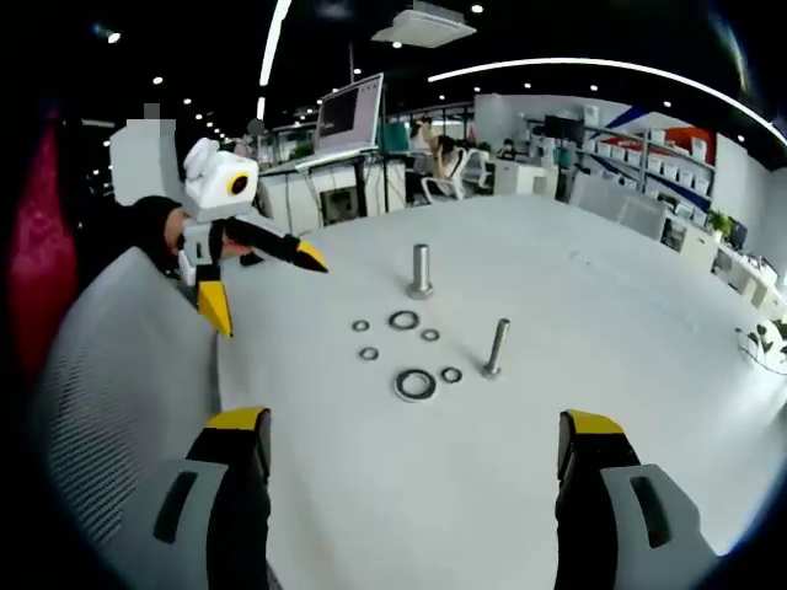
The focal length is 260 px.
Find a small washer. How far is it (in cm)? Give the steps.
Pixel: (402, 320)
Opposite edges: (389, 320), (419, 320)
Size in pixels = 419 − 389 = 30 px
Physical size ≈ 3.4 cm
Distance from the camera = focal length × physical size / size in pixels = 260 × 3.4 / 30 = 29.5 cm
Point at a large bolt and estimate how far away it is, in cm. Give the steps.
Pixel: (422, 289)
Opposite edges: (420, 243), (420, 299)
Size in pixels = 299 − 243 = 56 px
Physical size ≈ 6.7 cm
Distance from the camera = focal length × physical size / size in pixels = 260 × 6.7 / 56 = 31.1 cm
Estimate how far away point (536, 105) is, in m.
2.726
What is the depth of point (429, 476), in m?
0.145
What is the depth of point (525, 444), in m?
0.157
